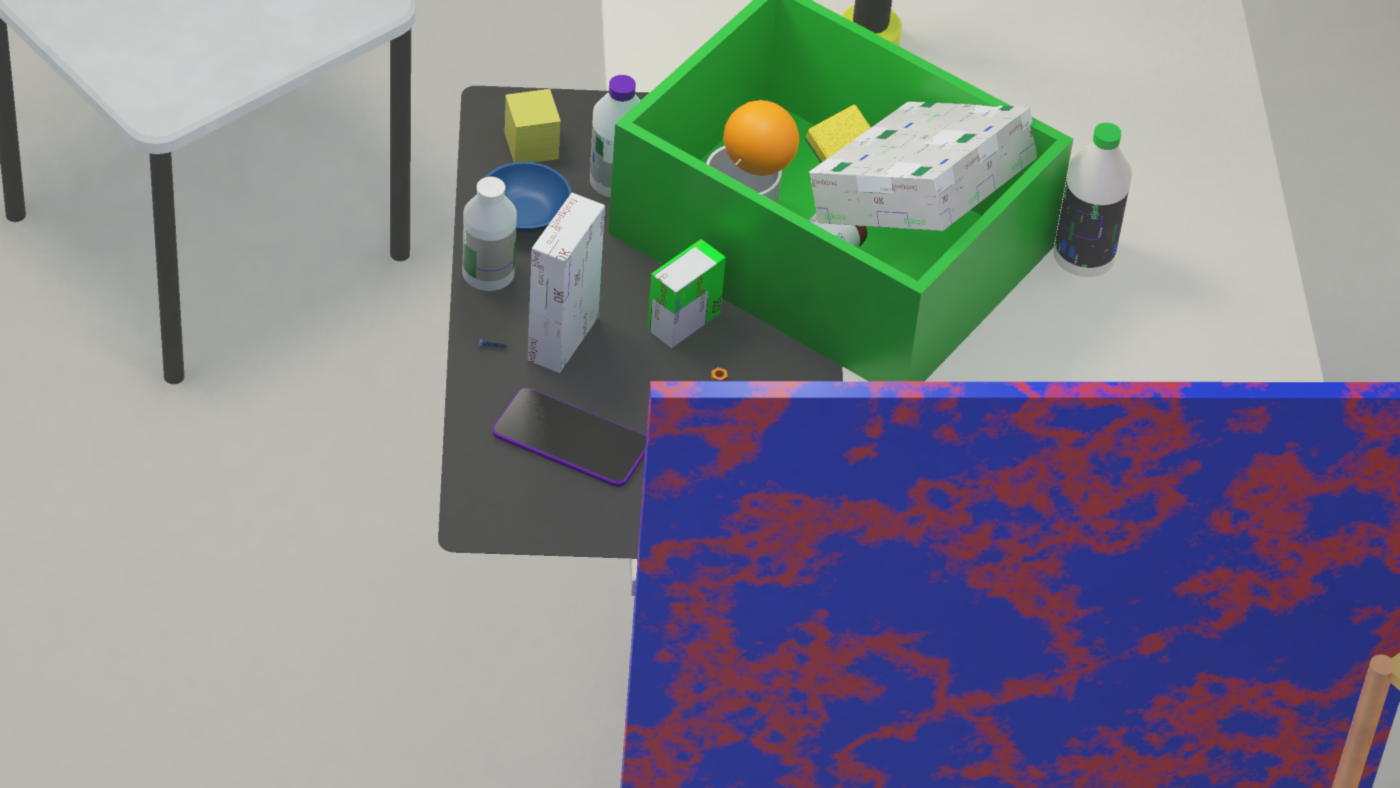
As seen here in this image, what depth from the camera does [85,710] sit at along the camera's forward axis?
480.0cm

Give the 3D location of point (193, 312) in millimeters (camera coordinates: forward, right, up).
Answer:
(5260, -691, 111)

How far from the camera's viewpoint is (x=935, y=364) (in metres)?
4.182

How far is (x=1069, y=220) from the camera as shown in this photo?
425.4cm

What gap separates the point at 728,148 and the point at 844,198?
6.03 inches

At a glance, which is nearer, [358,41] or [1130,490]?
[1130,490]

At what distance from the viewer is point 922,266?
14.078ft

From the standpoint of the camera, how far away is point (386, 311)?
528.2cm

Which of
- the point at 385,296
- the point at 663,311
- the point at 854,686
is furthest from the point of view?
the point at 385,296

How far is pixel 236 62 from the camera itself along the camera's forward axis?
4.929 m

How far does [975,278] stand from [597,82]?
155.8cm

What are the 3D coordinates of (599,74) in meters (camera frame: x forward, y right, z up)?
(5.622, -0.146, 0.466)

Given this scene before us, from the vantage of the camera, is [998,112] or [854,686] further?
[998,112]

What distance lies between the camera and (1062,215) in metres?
4.267

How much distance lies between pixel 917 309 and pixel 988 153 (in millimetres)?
208

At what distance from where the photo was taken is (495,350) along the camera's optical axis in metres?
4.172

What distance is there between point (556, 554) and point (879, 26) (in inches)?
33.68
